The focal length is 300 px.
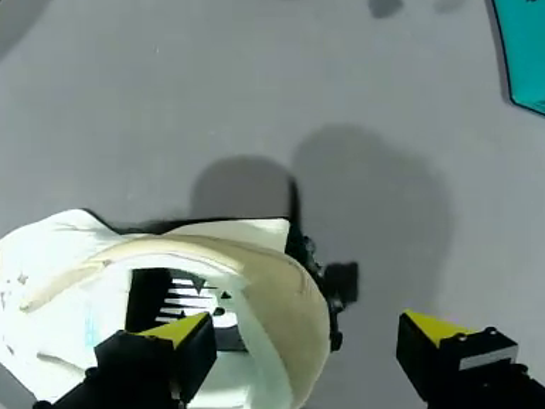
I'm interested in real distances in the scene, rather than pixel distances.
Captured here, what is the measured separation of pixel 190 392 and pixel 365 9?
0.856ft

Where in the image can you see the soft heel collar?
(303, 283)

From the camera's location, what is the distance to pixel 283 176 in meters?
0.194

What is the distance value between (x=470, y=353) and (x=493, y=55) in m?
0.259

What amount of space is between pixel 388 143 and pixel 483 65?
4.88 inches

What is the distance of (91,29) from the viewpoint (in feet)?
0.657

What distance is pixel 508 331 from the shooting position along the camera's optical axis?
0.608 ft

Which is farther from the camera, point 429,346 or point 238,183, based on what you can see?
point 238,183

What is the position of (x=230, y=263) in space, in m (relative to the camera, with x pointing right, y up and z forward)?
(-0.017, -0.023, 0.113)

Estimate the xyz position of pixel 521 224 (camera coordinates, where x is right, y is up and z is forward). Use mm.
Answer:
(206, -16, 186)

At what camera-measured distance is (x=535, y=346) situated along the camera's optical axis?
183 mm

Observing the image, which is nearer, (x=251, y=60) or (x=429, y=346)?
(x=429, y=346)

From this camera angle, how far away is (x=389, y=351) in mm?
190

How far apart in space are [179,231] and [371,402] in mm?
194

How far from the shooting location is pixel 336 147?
0.193 m

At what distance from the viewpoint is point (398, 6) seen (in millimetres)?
191

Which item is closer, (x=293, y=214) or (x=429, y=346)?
(x=429, y=346)

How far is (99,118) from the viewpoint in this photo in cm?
19.9
